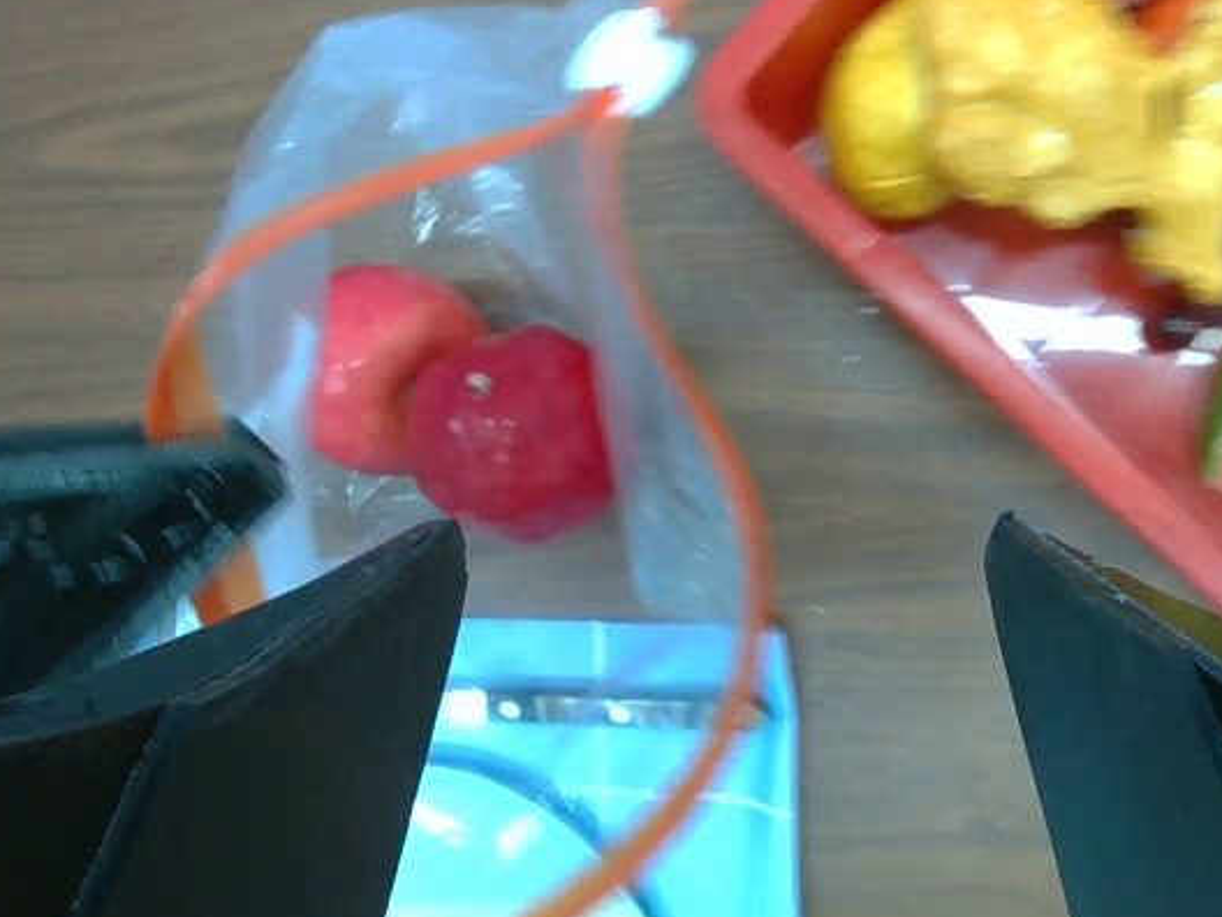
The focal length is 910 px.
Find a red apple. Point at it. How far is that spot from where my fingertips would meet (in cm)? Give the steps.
Where the fingertips would meet: pixel (722, 538), depth: about 14.9 cm
Red apple: pixel (396, 320), depth: about 30.4 cm
Ahead = object depth - fingertip depth = 30.4 - 14.9 = 15.5 cm
Right of the fingertips: about -11.0 cm
Down from the fingertips: about -5.4 cm
Total distance = sqrt(ahead^2 + right^2 + down^2) = sqrt(15.5^2 + (-11.0)^2 + (-5.4)^2) = 19.8 cm
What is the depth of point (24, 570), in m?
0.125
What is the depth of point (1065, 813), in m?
0.116
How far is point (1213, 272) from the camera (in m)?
0.278
